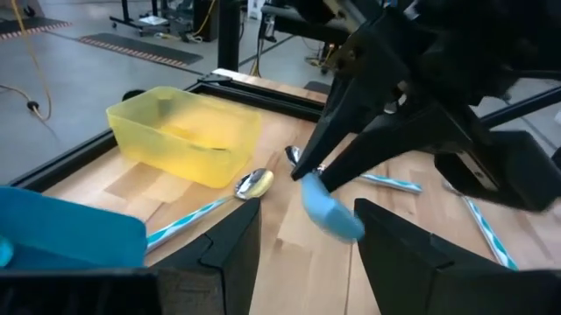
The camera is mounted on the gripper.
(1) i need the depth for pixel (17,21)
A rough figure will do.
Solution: Seen from the camera, pixel (17,21) lies at a depth of 347 cm.
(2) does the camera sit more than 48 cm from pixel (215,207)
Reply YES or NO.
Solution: NO
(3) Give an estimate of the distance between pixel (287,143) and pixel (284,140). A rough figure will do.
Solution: The straight-line distance between pixel (287,143) and pixel (284,140) is 1 cm.
